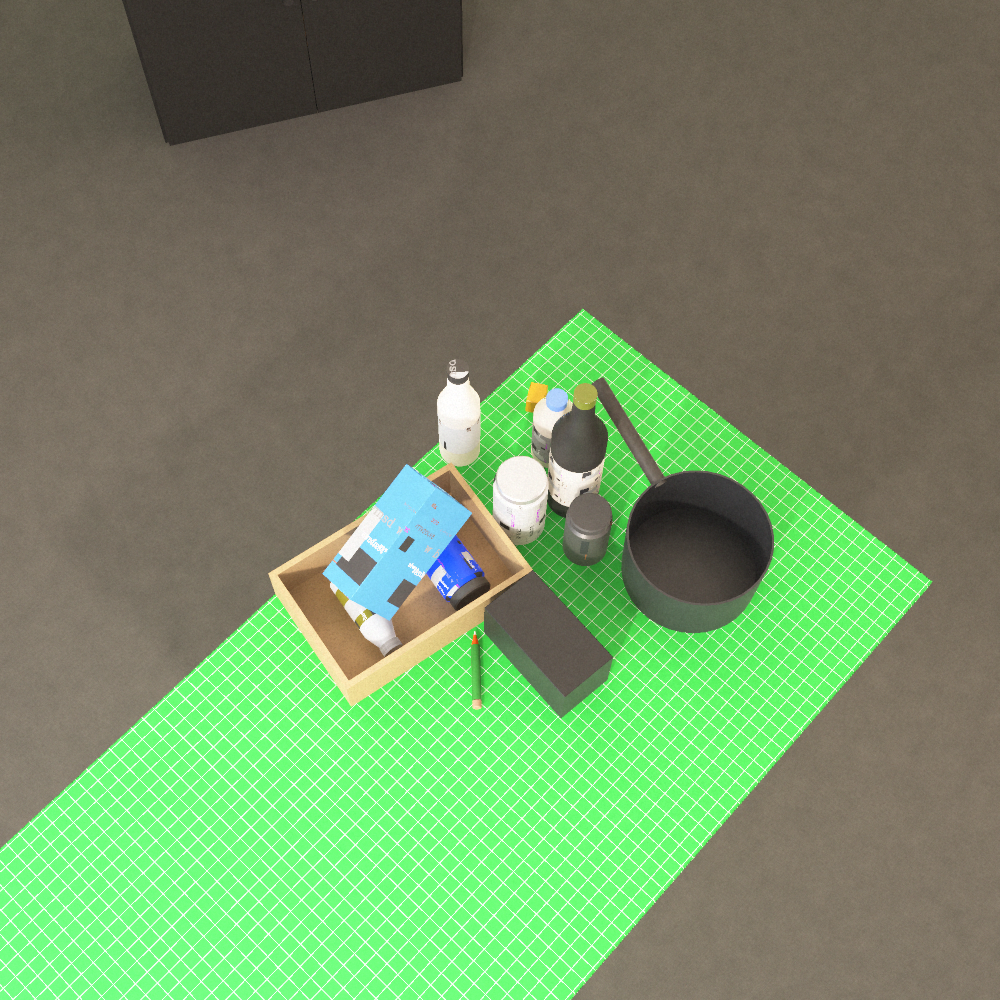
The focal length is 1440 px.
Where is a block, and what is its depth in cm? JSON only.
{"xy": [535, 395], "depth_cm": 212.7}
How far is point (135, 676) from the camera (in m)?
2.93
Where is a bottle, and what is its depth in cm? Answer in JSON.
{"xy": [576, 451], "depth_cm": 190.0}
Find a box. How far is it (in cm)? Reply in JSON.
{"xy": [396, 543], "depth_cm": 186.3}
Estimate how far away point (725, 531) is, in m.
2.07
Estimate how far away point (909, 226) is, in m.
3.43
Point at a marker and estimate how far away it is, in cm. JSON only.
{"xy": [476, 673], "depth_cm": 196.4}
